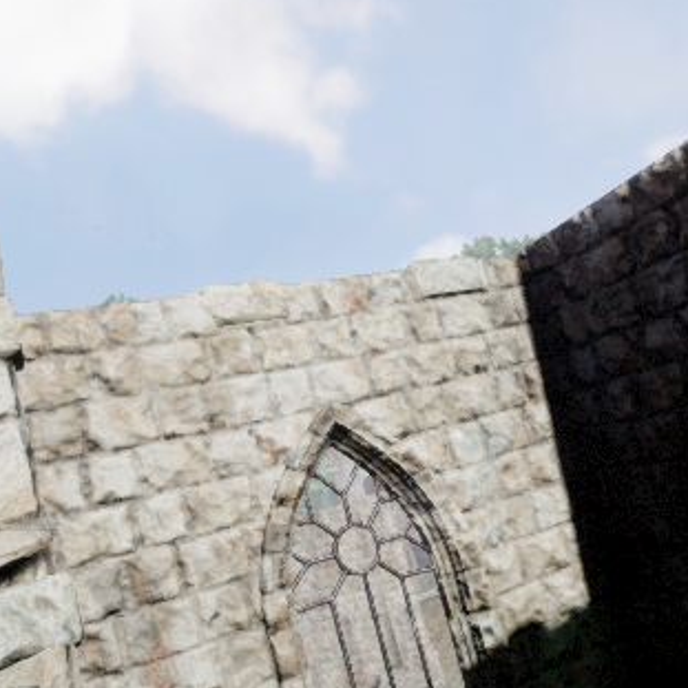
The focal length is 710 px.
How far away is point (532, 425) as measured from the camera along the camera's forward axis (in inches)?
285

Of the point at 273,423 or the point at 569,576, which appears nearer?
the point at 273,423

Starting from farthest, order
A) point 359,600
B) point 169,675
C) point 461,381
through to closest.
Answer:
point 359,600, point 461,381, point 169,675

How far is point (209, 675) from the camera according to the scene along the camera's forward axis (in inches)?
209

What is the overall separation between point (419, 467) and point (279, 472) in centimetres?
135

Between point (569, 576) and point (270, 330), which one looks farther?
point (569, 576)

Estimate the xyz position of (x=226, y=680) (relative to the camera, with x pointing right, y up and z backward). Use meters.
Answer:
(-0.93, -2.66, -5.35)

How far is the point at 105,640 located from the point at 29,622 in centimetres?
197

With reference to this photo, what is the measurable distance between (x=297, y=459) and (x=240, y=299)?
1513 mm

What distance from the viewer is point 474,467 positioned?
6.83 metres

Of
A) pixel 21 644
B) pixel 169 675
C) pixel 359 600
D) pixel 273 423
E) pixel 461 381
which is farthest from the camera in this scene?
pixel 359 600

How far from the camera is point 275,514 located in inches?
230

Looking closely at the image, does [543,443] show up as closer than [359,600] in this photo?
Yes

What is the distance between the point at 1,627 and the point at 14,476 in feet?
2.60

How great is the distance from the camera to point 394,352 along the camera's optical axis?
6.87m

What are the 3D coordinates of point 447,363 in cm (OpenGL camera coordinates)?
(103, -22, -707)

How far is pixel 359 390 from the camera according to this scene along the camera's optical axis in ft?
21.6

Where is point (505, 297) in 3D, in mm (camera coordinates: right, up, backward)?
(1710, 463, -7614)

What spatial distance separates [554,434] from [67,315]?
4.84 meters

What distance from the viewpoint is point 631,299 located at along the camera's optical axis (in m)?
6.50

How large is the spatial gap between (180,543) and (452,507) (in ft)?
8.30

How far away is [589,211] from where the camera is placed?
6822 millimetres

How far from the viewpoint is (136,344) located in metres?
5.91
